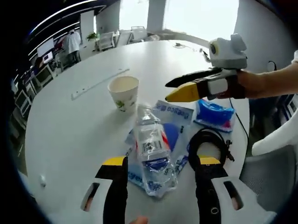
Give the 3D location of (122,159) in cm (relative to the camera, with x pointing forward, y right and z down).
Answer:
(9.4, -3.9, 4.8)

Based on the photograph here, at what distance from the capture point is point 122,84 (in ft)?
0.737

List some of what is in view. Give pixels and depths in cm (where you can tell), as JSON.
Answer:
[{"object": "clear water bottle", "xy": [151, 149]}, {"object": "blue packet", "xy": [213, 114], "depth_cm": 24.7}, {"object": "coiled black cable", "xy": [207, 144]}, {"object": "long white strip", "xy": [100, 83], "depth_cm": 34.2}, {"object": "paper cup", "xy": [123, 92], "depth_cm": 19.0}]

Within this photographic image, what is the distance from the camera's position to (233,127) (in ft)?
0.810

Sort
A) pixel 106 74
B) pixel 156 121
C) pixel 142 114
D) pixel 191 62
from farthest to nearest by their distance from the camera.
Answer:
pixel 191 62 → pixel 106 74 → pixel 142 114 → pixel 156 121

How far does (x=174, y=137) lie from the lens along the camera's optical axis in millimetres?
214

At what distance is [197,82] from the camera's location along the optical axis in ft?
0.433

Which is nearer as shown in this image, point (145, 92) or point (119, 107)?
point (119, 107)

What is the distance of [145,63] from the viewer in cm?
47.2

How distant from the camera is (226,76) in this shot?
126mm

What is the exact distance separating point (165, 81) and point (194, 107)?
15.7 cm

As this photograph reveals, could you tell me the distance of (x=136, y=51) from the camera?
2.053ft

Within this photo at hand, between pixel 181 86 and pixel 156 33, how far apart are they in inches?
95.06

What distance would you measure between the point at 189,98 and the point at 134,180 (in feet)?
0.530

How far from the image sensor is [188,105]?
11.60 inches

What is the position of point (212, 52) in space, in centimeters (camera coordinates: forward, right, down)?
(14.9, 11.0, -12.6)

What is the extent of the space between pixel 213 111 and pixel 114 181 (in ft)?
0.888

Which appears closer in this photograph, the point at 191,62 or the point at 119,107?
the point at 119,107
